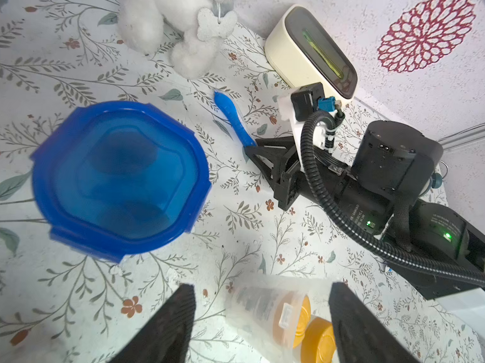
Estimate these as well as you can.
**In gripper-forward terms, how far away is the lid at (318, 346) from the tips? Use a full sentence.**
Along the gripper's pointing direction, the lid at (318, 346) lies ahead of the fingertips by 3.7 cm.

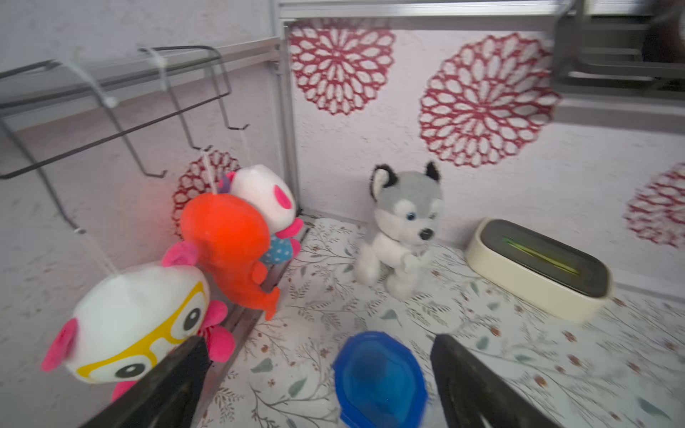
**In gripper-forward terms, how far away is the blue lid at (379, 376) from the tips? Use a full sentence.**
Along the gripper's pointing direction, the blue lid at (379, 376) lies ahead of the fingertips by 7.2 cm.

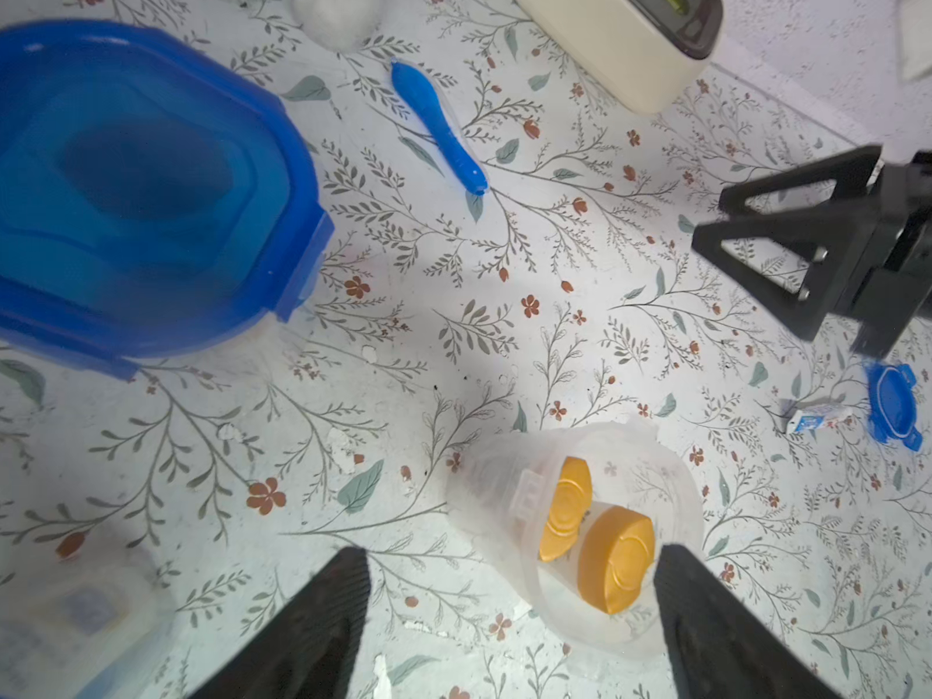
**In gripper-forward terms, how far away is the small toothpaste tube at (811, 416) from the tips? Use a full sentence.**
Along the gripper's pointing direction, the small toothpaste tube at (811, 416) lies ahead of the fingertips by 25.1 cm.

